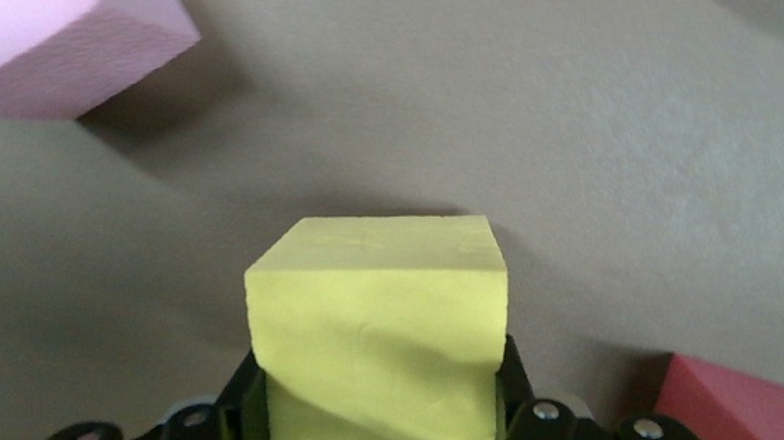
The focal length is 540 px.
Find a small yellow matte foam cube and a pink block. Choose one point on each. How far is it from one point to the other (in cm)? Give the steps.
Small yellow matte foam cube: pixel (379, 313), depth ≈ 12.9 cm
Pink block: pixel (77, 13), depth ≈ 13.9 cm
Gap across the image ≈ 10.9 cm
Depth gap = 13.9 − 12.9 = 1.0 cm
Total distance = √(gap across the image² + depth gap²) = √(10.9² + 1.0²) = 10.9 cm
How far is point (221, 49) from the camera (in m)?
0.201
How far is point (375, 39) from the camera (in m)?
0.199
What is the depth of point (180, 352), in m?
0.211
